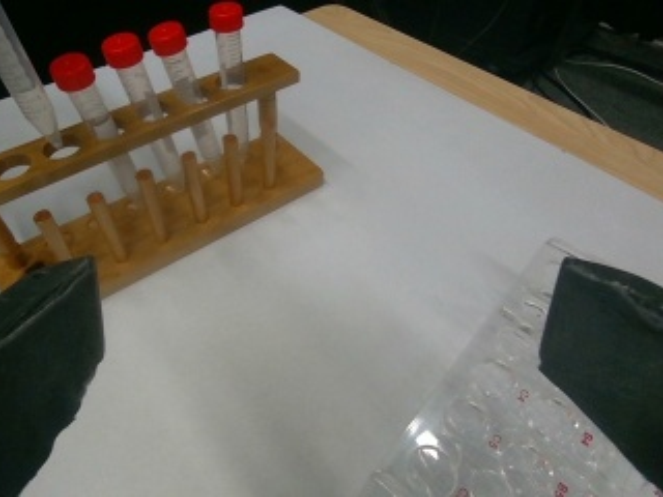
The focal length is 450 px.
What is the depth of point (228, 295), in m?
0.298
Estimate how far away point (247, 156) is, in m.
0.361
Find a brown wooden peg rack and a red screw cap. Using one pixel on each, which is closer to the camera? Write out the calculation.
Brown wooden peg rack: at (137, 239), depth ≈ 31.1 cm
Red screw cap: at (73, 73), depth ≈ 23.3 cm
Comparison: 23.3 < 31.1
Closer to the camera: red screw cap
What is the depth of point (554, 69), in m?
1.596
